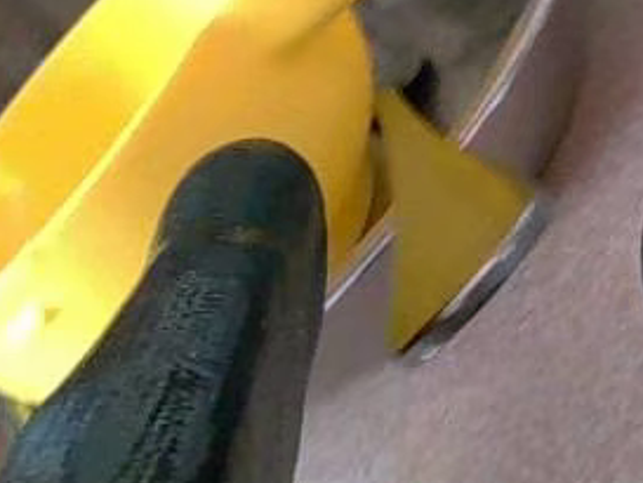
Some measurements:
### Where along the depth axis is pixel (641, 453), counting from the camera, in cm?
In camera coordinates, pixel (641, 453) has a depth of 11.9 cm.

### Work out which of pixel (608, 137) and pixel (208, 166) is closer to the camera.
Measured from the camera, the closer of pixel (608, 137) and pixel (208, 166) is pixel (208, 166).

### Which object has the greater depth, pixel (250, 83) or pixel (267, 248)?
Between pixel (250, 83) and pixel (267, 248), the one lying at greater depth is pixel (250, 83).

### how far is it pixel (250, 83) to pixel (641, 453)
(in cm)
distance from pixel (250, 83) to pixel (641, 453) is roughly 8.4 cm

### When you look at this photo, can you tell me which of the two, pixel (121, 81) or pixel (408, 253), is positioned farther away from the camera that took it?
Seen from the camera, of pixel (121, 81) and pixel (408, 253) the further one is pixel (121, 81).

### Any idea how far pixel (121, 81) is from pixel (608, 137), in cm?
Going straight from pixel (121, 81) to pixel (608, 137) covers 12.4 cm.

